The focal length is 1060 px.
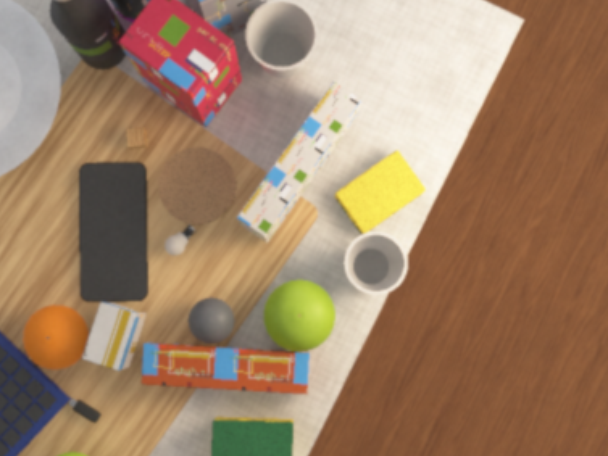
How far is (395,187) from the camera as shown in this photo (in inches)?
47.05

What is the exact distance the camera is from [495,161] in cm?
185.3

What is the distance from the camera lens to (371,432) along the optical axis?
181.1cm

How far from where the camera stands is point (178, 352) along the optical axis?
1.165 metres

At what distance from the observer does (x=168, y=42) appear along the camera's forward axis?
105.5cm

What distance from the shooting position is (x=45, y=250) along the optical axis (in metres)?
1.210

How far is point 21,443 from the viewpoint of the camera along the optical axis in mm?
1177

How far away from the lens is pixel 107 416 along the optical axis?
1.195 m

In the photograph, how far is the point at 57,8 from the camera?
1.057m
